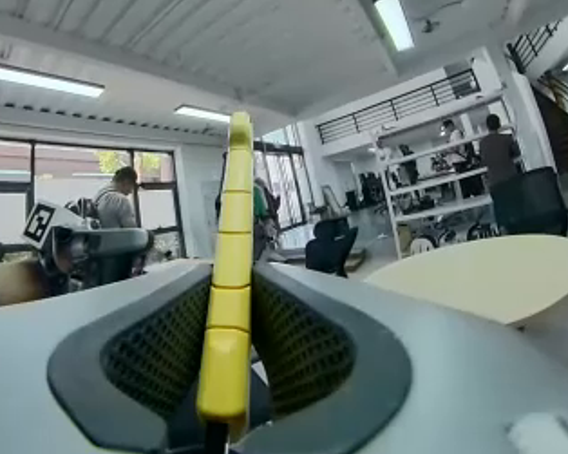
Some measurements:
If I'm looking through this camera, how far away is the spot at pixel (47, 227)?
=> From where the picture was taken, the spot at pixel (47, 227) is about 28 centimetres away.
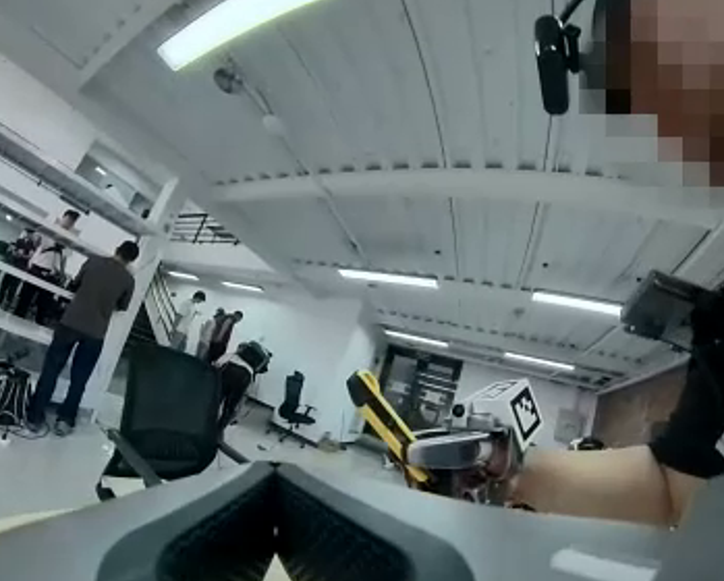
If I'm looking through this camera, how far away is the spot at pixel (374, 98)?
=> From where the picture was taken, the spot at pixel (374, 98) is about 200 centimetres away.
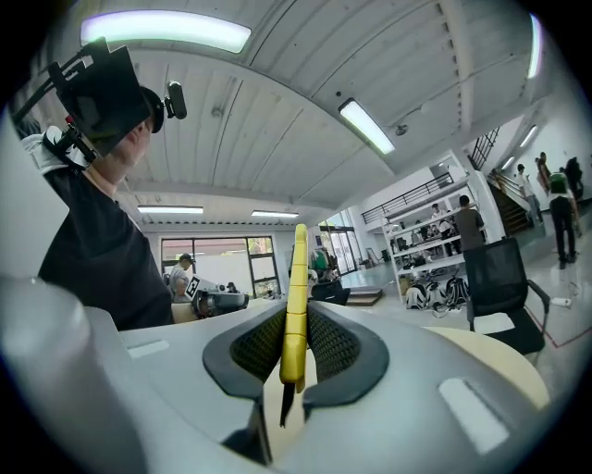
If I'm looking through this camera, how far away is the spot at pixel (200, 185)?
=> From where the picture was taken, the spot at pixel (200, 185) is about 209 centimetres away.
